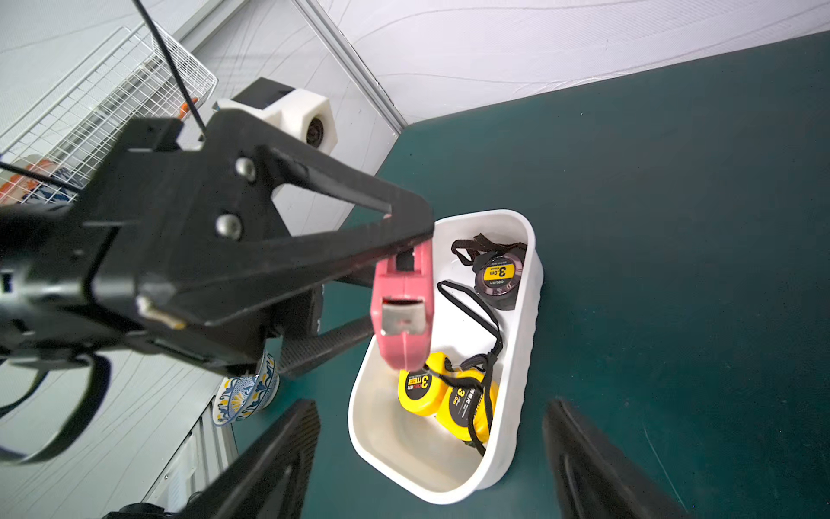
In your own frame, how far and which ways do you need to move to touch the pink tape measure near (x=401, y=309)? I'd say 1.1cm left, 3.1cm up and 1.5cm forward.
